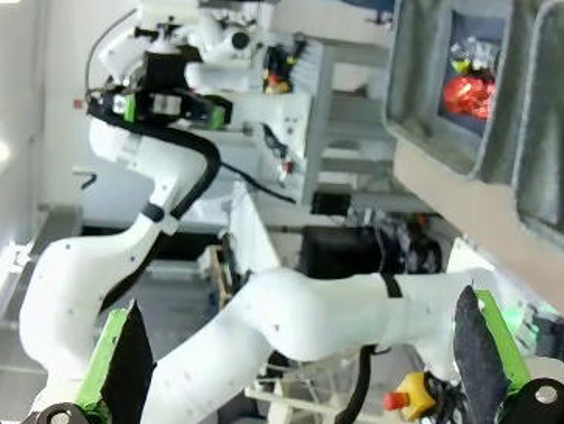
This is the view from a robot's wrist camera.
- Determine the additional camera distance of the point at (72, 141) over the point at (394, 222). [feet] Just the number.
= 9.6
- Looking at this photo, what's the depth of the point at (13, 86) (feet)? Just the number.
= 14.9
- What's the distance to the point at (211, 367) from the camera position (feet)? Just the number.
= 2.6
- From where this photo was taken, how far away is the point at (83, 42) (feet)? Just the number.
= 18.2
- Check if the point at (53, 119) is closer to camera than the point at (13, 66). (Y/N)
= N
